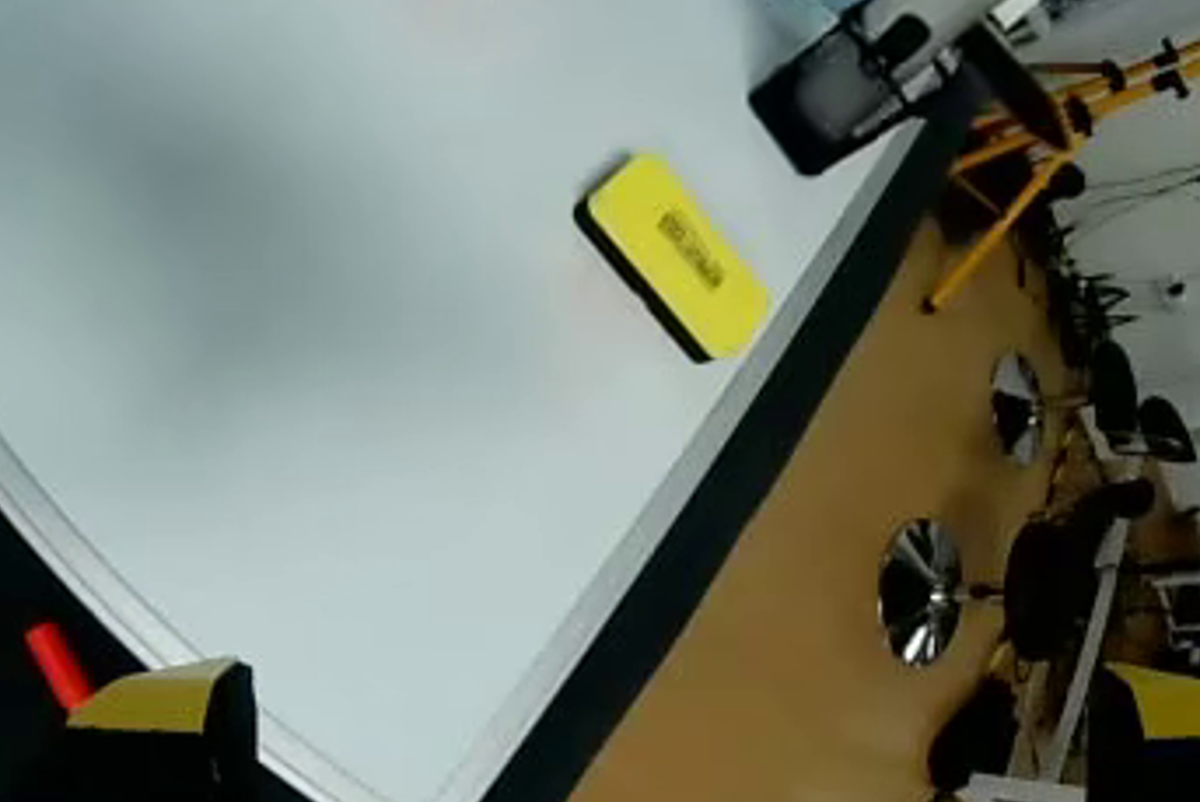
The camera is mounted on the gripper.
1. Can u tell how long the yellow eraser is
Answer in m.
Around 0.110 m, longest side.
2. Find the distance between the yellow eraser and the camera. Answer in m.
About 0.361 m from the camera.
